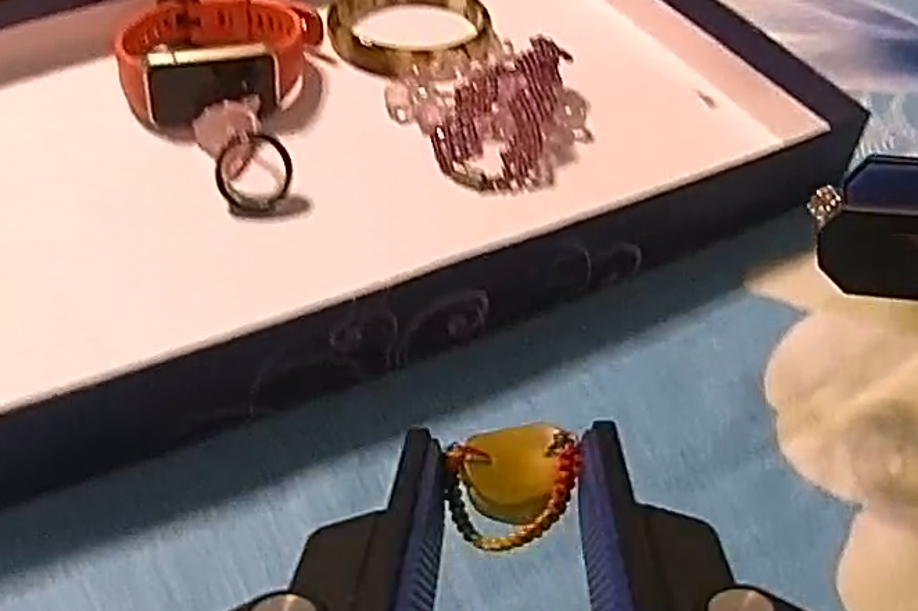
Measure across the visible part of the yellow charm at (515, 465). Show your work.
True size ≈ 1.4 cm
Edges: (515, 428), (515, 524)
Apparent size = 524 − 428 = 96 px
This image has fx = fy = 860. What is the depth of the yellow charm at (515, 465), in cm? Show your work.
Distance = focal length × true size / apparent size = 860 × 1.4 / 96 = 12.5 cm
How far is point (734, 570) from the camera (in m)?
0.173
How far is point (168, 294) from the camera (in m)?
0.211
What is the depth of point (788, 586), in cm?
17.0
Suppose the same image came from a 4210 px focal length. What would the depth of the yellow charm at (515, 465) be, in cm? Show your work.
Distance = focal length × true size / apparent size = 4210 × 1.4 / 96 = 61.4 cm
